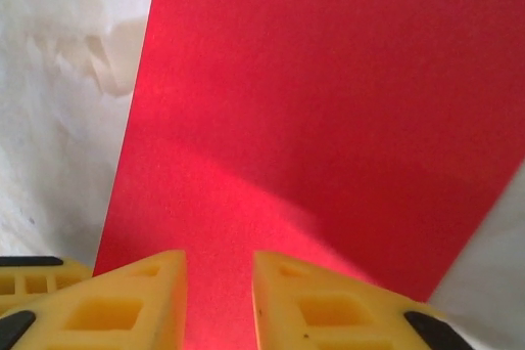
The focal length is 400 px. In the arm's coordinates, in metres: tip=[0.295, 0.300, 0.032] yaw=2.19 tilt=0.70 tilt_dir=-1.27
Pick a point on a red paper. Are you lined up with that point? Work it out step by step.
Red paper: at (337, 112)
Spot straight below the gripper: (271, 230)
Offset right in the image: about 0.017 m
Offset up in the image: about 0.036 m
Image right, in the arm's axes = (cos(yaw), sin(yaw)) = (cos(2.19), sin(2.19)) = (-0.580, 0.814)
Image up, in the arm's axes = (-sin(yaw), cos(yaw)) = (-0.814, -0.580)
Move = offset right * image right + offset up * image up = 0.017 * (-0.580, 0.814) + 0.036 * (-0.814, -0.580) = (-0.039, -0.007) m
Target = tip + move = (0.295, 0.300) + (-0.039, -0.007) = (0.256, 0.293) m
Distance to move = sqrt((-0.039)^2 + (-0.007)^2) = 0.040 m
Lined up (within 0.02 m)? 0.040 >= 0.02, so no
